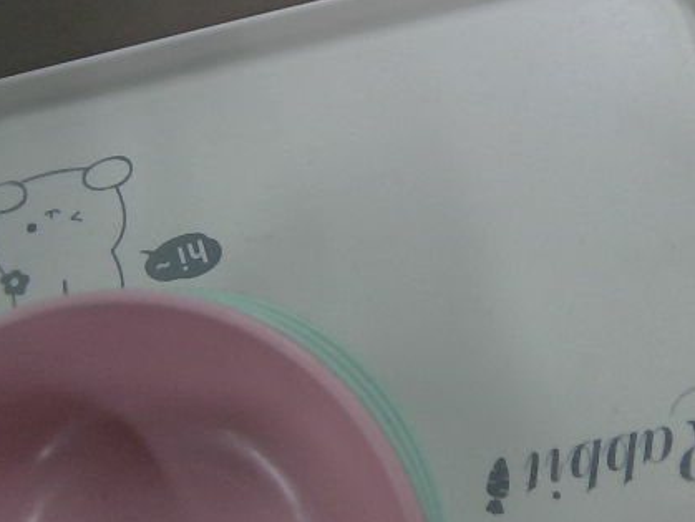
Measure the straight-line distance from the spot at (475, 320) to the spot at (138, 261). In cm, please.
12.1cm.

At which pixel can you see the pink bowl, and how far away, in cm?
(131, 474), 22.4cm

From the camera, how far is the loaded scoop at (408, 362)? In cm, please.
Not in this picture.

